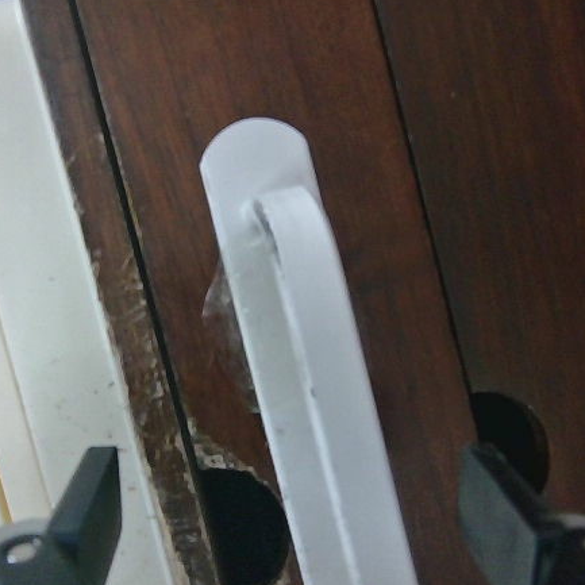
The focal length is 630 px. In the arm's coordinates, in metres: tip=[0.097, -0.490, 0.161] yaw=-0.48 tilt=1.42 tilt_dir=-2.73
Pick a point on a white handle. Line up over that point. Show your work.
White handle: pixel (277, 246)
Where the gripper would land: (298, 445)
Gap right in the image ≈ -0.033 m
Gap up in the image ≈ 0.042 m
Image right, in the arm's axes = (cos(yaw), sin(yaw)) = (cos(-0.48), sin(-0.48)) = (0.887, -0.462)
Image up, in the arm's axes = (-sin(yaw), cos(yaw)) = (0.462, 0.887)
Move = gap right · image right + gap up · image up = -0.033 · (0.887, -0.462) + 0.042 · (0.462, 0.887) = (-0.010, 0.053) m
New position = tip + move = (0.097, -0.490) + (-0.010, 0.053) = (0.087, -0.437) m
Length of the move = √((-0.010)² + 0.053²) = 0.054 m
Lined up before moving (within 0.02 m)? 0.054 ≥ 0.02, so no
